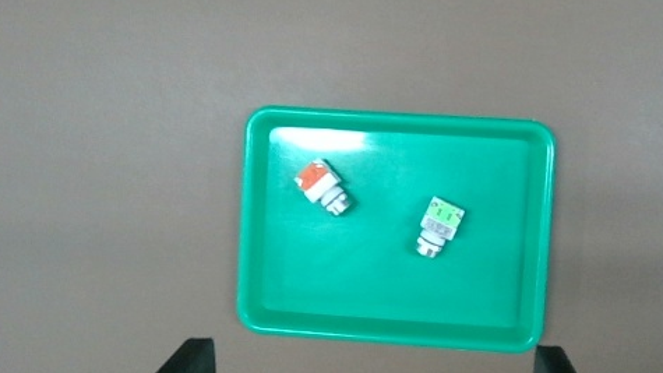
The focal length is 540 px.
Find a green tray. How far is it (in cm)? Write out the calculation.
Position in the image: (346, 277)
Edges: (242, 221), (548, 237)
Size in pixels = √((548 - 242)² + (237 - 221)²) = 306 px
Physical size ≈ 33.5 cm
Distance = focal length × physical size / size in pixels = 540 × 33.5 / 306 = 59.1 cm
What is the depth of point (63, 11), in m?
0.62
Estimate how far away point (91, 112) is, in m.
0.62
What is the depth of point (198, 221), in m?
0.62
